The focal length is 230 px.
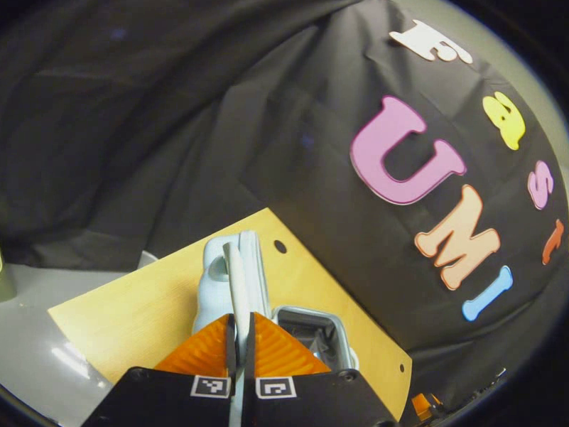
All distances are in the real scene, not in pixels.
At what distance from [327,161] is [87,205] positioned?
82.5 centimetres

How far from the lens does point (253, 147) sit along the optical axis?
0.793m

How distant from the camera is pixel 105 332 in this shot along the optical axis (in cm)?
19.0

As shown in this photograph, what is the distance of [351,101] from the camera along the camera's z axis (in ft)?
1.984

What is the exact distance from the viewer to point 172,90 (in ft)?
1.633

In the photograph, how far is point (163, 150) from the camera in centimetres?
70.3

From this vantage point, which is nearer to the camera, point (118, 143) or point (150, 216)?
point (118, 143)

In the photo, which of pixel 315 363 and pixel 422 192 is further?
pixel 422 192

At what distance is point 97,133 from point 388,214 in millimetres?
880

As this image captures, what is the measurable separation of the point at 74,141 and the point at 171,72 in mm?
317

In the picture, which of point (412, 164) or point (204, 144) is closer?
point (412, 164)

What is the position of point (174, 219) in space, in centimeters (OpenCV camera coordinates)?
(-51.9, 3.1, 98.6)

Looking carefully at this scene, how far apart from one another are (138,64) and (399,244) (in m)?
0.940

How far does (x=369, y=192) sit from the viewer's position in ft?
2.274

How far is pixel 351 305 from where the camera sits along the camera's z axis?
763 millimetres

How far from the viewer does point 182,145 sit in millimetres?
750

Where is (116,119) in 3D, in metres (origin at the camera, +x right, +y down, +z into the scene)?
(-0.404, -0.281, 0.406)
